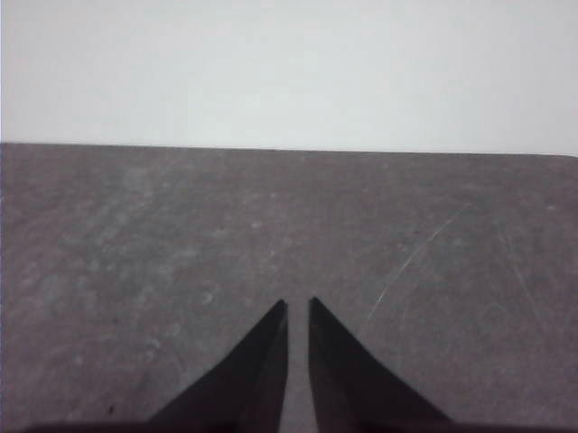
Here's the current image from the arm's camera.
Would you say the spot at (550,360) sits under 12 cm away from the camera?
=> No
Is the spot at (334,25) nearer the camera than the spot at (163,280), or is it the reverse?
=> spot at (163,280)
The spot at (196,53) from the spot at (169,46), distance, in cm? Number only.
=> 4.3
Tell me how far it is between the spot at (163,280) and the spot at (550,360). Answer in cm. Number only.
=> 32.4
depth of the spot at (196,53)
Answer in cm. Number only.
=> 64.5
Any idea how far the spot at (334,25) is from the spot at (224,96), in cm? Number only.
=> 20.7
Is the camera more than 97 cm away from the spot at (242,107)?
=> No
